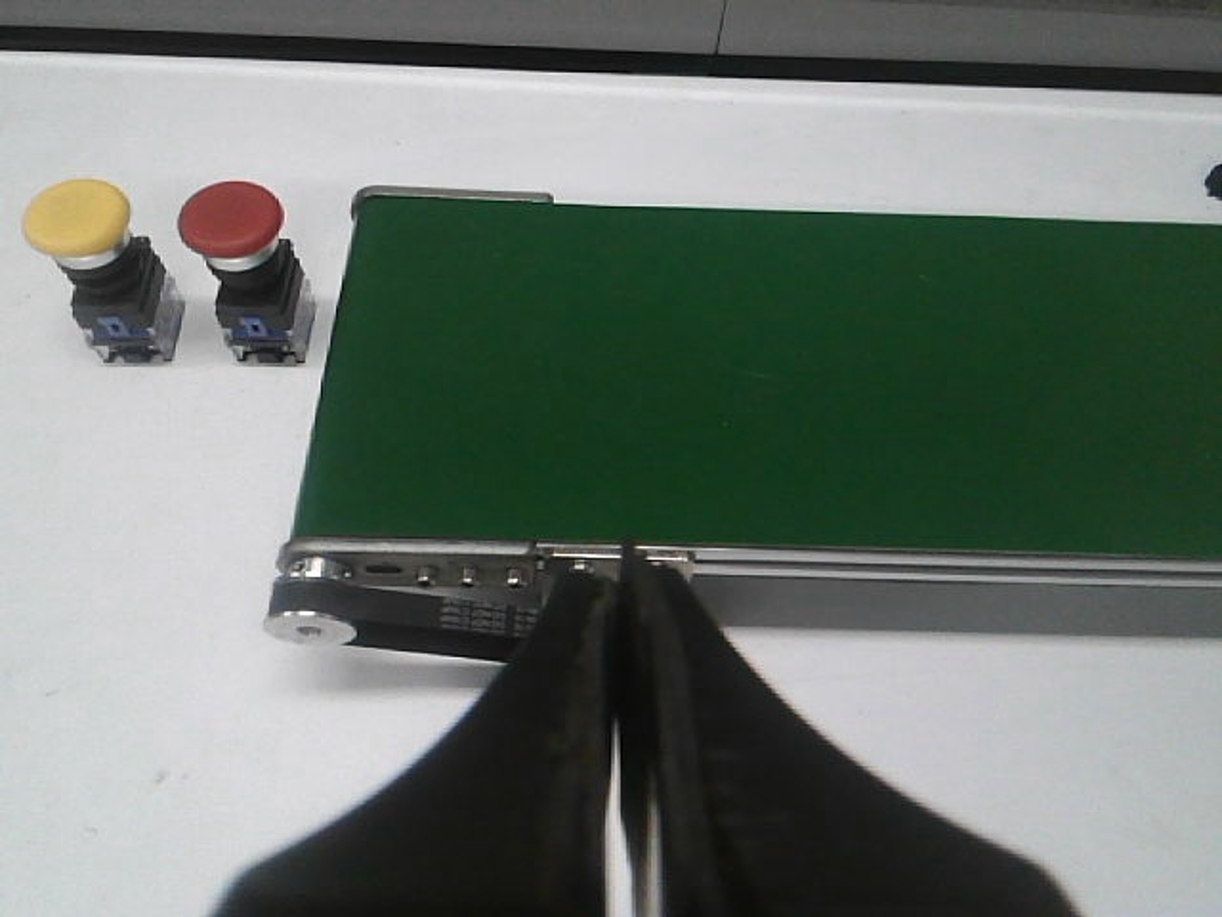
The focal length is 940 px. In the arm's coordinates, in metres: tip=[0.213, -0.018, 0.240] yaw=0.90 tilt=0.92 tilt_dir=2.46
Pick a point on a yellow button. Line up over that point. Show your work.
Yellow button: pixel (79, 218)
Going straight down, the gripper lands at: (571, 895)
Error right in the image ~ -0.194 m
Error up in the image ~ 0.217 m
Image right, in the arm's axes = (cos(yaw), sin(yaw)) = (cos(0.90), sin(0.90)) = (0.622, 0.783)
Image up, in the arm's axes = (-sin(yaw), cos(yaw)) = (-0.783, 0.622)
Move = error right * image right + error up * image up = -0.194 * (0.622, 0.783) + 0.217 * (-0.783, 0.622) = (-0.291, -0.017) m
Target = tip + move = (0.213, -0.018) + (-0.291, -0.017) = (-0.078, -0.035) m
Distance to move = sqrt((-0.291)**2 + (-0.017)**2) = 0.291 m
Lined up to begin with (within 0.02 m)? 0.291 >= 0.02, so no
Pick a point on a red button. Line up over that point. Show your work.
Red button: pixel (231, 218)
Going straight down, the gripper lands at: (571, 895)
Error right in the image ~ -0.139 m
Error up in the image ~ 0.222 m
Image right, in the arm's axes = (cos(yaw), sin(yaw)) = (cos(0.90), sin(0.90)) = (0.622, 0.783)
Image up, in the arm's axes = (-sin(yaw), cos(yaw)) = (-0.783, 0.622)
Move = error right * image right + error up * image up = -0.139 * (0.622, 0.783) + 0.222 * (-0.783, 0.622) = (-0.260, 0.029) m
Target = tip + move = (0.213, -0.018) + (-0.260, 0.029) = (-0.047, 0.011) m
Distance to move = sqrt((-0.260)**2 + 0.029**2) = 0.262 m
Lined up to begin with (within 0.02 m)? 0.262 >= 0.02, so no
